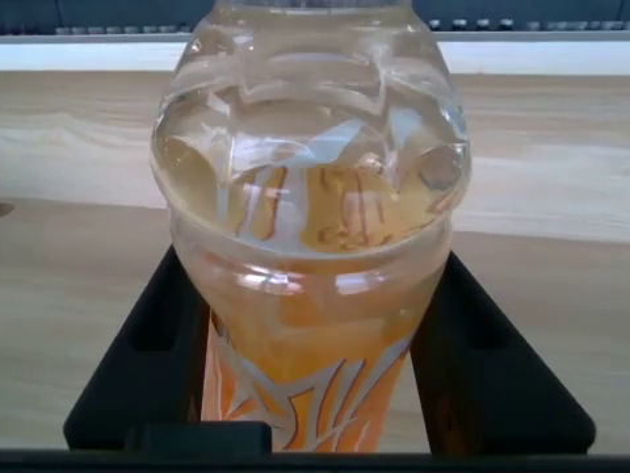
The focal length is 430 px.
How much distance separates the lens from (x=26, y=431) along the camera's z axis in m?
0.22

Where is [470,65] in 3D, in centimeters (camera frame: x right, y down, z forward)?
(10.5, -11.7, 30.4)

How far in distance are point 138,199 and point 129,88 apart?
0.12 m

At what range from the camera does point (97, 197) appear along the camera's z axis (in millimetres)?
489

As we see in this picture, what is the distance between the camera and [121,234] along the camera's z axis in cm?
41.2

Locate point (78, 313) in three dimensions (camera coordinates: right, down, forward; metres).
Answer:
(-0.178, 0.058, 0.307)

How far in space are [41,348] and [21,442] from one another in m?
0.07

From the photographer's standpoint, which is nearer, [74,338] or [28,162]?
[74,338]

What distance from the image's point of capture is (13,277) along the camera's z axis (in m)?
0.34

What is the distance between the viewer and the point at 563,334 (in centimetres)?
30.6

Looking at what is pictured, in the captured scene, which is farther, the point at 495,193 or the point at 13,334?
the point at 495,193

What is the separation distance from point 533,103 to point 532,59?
3.10 inches

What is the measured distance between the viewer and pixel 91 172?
1.564ft

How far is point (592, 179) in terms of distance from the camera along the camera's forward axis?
392mm

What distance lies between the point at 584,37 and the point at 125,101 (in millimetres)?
393

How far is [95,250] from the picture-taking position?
0.39m

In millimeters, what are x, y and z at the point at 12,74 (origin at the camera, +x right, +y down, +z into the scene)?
(-326, -176, 432)

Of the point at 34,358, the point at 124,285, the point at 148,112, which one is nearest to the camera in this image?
the point at 34,358

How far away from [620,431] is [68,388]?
30.9 cm

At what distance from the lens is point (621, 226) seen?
40.8 cm

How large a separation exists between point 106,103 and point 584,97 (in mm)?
438

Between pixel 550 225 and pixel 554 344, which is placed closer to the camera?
pixel 554 344

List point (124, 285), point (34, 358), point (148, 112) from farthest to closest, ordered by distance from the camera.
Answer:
point (148, 112), point (124, 285), point (34, 358)
